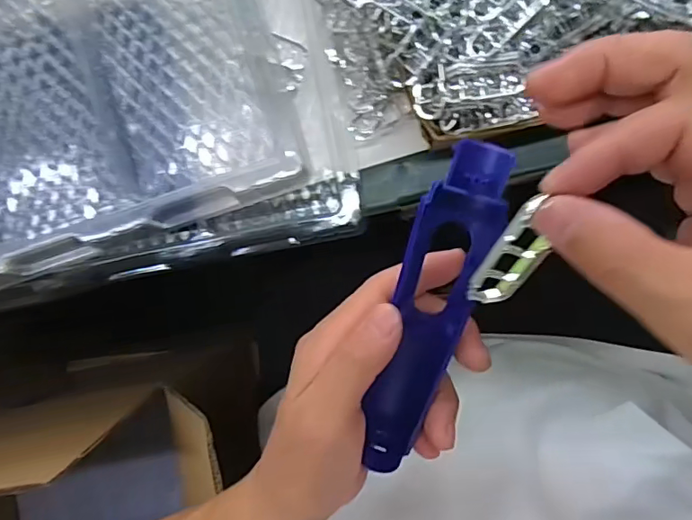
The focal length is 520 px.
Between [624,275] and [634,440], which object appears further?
[634,440]

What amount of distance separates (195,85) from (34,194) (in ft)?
0.433

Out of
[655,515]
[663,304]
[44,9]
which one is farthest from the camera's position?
[44,9]

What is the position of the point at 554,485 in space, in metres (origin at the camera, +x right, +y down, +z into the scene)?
(0.122, 0.132, 0.302)

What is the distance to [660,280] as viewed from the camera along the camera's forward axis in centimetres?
16.8

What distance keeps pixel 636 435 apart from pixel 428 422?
0.546 ft

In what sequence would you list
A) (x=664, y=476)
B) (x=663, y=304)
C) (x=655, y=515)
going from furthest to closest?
1. (x=664, y=476)
2. (x=655, y=515)
3. (x=663, y=304)

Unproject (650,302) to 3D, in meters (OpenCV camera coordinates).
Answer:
(0.101, 0.014, 0.171)

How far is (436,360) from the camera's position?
0.862ft

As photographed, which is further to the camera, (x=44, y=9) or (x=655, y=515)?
(x=44, y=9)

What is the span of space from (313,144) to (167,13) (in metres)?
0.130

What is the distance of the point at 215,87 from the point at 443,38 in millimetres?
154

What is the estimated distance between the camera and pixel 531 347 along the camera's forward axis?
45.5 cm

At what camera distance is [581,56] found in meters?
0.186

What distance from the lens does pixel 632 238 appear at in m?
0.173

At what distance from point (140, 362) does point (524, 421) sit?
0.778m

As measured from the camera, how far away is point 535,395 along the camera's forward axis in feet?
1.232

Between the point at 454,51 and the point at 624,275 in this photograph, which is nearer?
the point at 624,275

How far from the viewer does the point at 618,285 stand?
0.575 feet

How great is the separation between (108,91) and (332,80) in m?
0.151

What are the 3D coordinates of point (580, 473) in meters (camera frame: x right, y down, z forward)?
(0.140, 0.128, 0.308)

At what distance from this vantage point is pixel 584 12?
1.031 feet

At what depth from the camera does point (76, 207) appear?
35.1 cm
